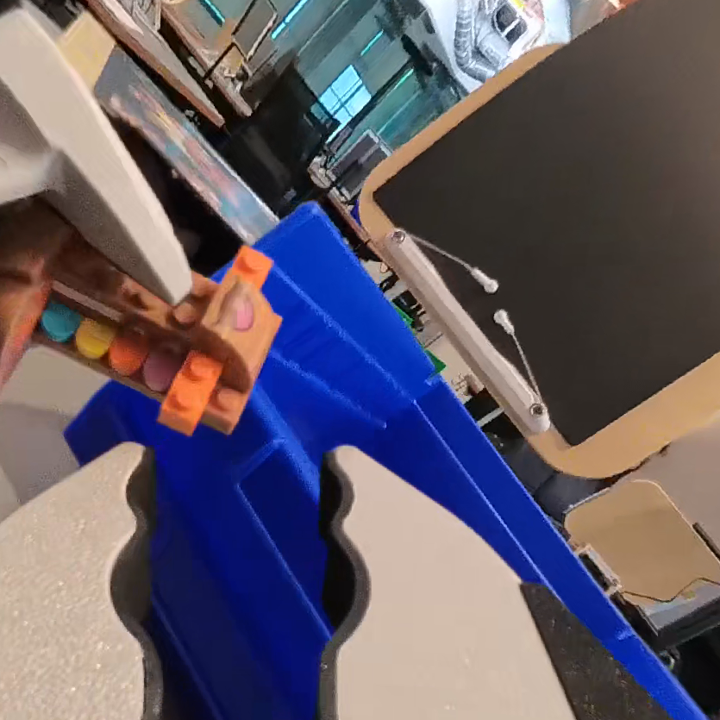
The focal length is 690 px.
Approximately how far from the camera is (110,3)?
7.747 feet

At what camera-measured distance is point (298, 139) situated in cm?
424.4

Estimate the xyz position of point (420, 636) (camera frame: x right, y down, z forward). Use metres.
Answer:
(0.007, 0.034, 0.083)

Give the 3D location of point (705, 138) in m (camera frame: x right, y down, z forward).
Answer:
(0.273, -0.168, 0.685)

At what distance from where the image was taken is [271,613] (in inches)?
8.58

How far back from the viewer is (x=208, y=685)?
21.7 cm

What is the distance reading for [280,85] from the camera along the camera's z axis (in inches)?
163.94

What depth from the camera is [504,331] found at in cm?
62.8

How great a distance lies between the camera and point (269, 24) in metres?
4.62

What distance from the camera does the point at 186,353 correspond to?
0.15m

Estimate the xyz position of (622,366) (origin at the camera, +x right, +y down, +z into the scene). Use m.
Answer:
(0.202, 0.016, 0.613)

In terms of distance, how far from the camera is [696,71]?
2.321ft
